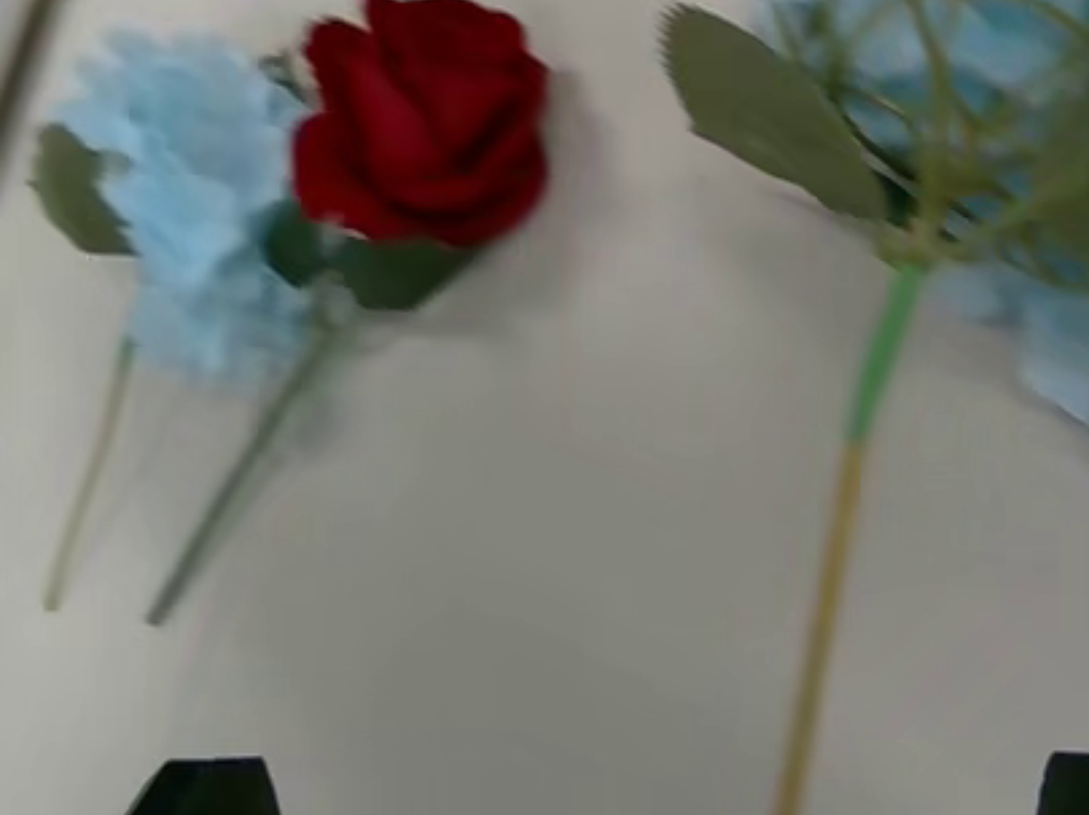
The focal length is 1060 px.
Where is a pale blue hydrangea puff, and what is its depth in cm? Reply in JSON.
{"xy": [200, 157], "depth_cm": 40.9}
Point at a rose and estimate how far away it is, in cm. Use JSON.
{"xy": [445, 114], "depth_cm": 32.4}
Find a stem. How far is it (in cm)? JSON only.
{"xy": [902, 294], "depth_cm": 25.9}
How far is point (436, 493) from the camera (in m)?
0.36
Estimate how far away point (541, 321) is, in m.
0.35
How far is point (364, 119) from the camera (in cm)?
33.1
